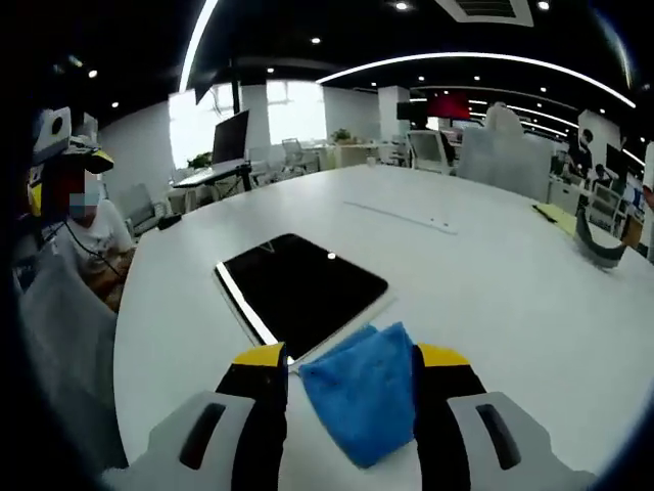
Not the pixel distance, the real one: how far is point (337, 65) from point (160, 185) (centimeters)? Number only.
451
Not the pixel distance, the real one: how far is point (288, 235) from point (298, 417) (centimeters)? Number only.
31
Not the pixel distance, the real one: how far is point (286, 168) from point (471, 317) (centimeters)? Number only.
475
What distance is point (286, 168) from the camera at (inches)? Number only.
171
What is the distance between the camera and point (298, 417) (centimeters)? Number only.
13
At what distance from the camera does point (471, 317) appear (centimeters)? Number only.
20
